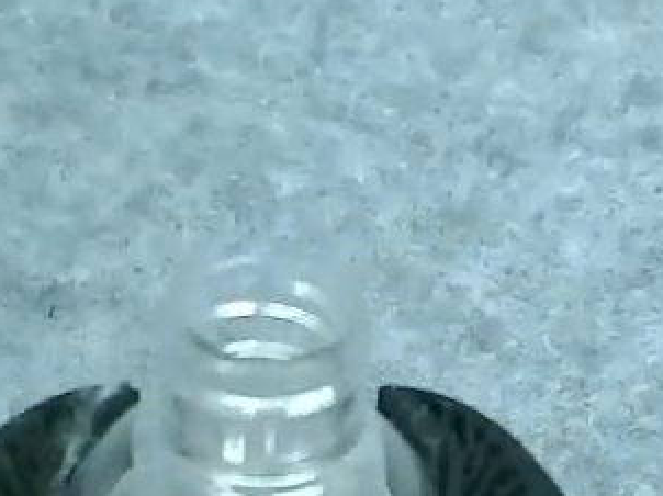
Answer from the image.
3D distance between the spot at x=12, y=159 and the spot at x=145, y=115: 2.4 centimeters
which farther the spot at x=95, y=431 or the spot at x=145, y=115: the spot at x=145, y=115
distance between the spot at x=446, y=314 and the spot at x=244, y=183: 4.5 centimeters
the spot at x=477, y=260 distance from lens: 18.0 centimeters
